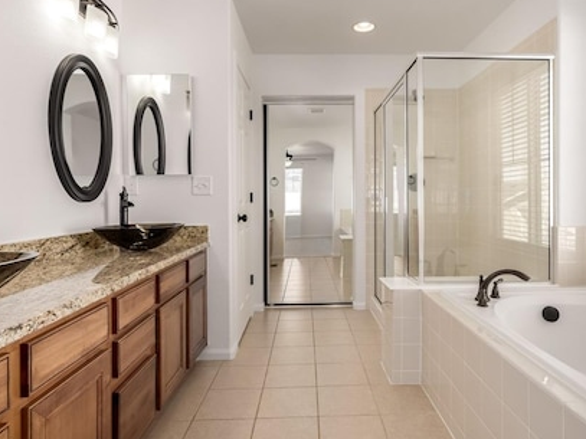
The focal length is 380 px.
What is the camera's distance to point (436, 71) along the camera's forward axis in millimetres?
2391

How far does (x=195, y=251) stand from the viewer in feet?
7.67

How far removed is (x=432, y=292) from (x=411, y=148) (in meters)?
1.01

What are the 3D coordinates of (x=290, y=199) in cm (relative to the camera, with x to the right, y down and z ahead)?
(-2, -38, 703)

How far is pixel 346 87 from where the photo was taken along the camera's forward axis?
361 cm

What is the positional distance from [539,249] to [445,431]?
1237 mm

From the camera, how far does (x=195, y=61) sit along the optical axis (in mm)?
2584

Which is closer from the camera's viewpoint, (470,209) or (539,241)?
(539,241)

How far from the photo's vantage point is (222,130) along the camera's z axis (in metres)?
2.60

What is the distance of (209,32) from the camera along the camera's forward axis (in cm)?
256

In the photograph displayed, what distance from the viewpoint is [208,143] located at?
261 cm

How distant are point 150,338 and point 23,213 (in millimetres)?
767

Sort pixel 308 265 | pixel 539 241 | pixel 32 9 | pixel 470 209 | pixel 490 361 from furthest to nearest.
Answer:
pixel 308 265
pixel 470 209
pixel 539 241
pixel 32 9
pixel 490 361

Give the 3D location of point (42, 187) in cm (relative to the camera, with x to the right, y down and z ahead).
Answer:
(-114, -15, 187)

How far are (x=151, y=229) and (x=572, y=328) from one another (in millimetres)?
2232

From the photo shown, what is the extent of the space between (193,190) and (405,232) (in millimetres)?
1492

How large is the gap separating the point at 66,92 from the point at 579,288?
2908 millimetres

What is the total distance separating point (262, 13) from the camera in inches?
111

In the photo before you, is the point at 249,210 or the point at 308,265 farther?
the point at 308,265

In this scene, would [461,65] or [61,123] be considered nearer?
[61,123]

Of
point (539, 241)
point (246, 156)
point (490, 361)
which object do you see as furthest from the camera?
point (246, 156)

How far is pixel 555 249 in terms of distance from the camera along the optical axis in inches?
84.1

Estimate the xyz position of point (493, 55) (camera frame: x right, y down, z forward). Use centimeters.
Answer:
(127, -104, 227)
